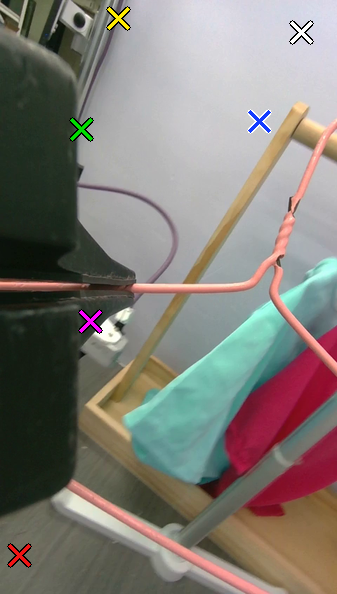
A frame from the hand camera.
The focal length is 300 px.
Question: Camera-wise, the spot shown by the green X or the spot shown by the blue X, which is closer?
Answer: the spot shown by the blue X

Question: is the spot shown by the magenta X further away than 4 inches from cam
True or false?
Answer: false

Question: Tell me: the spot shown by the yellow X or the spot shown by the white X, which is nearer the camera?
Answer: the spot shown by the white X

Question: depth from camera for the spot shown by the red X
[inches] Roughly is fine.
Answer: 14 inches

